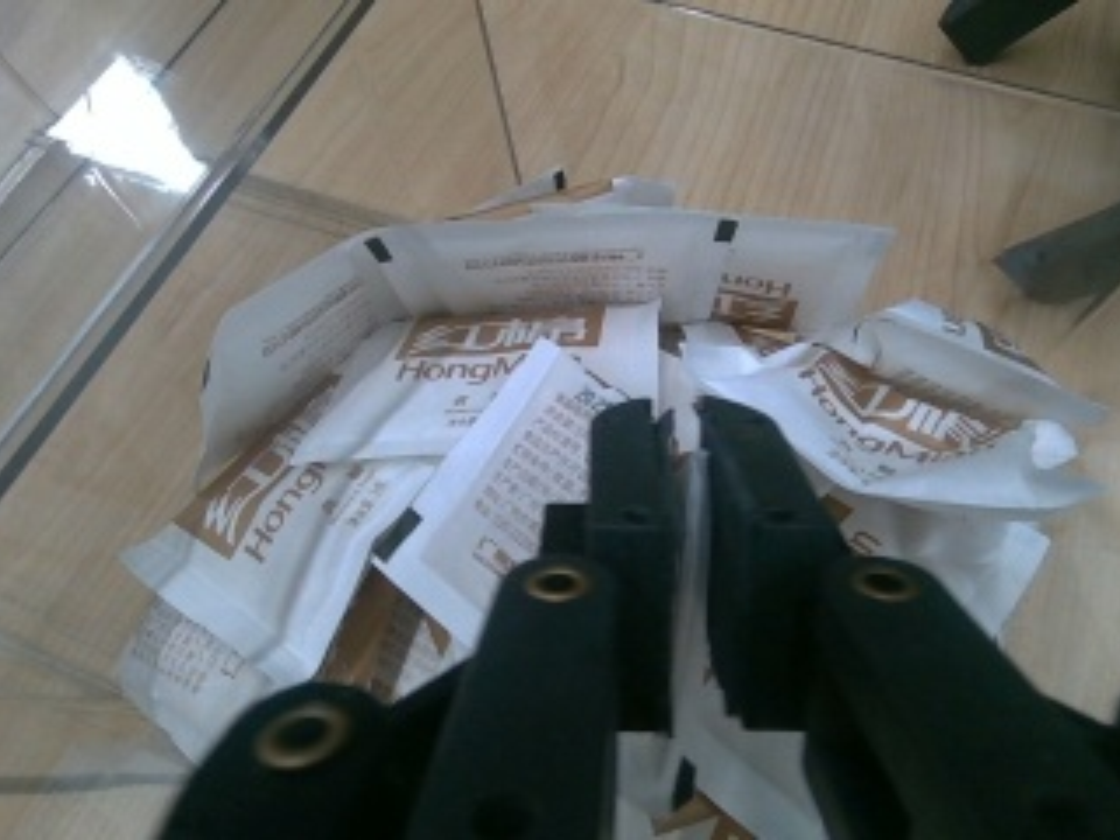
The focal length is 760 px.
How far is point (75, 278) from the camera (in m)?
0.237
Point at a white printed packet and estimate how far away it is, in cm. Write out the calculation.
Location: (512, 470)
Edge pixels: (417, 604), (594, 378)
Apparent size = sqrt((594 - 417)^2 + (604 - 378)^2) = 287 px
Real size: about 4.8 cm
Depth = focal length * real size / apparent size = 760 * 4.8 / 287 = 12.7 cm
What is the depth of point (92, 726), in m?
0.180
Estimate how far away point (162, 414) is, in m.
0.215
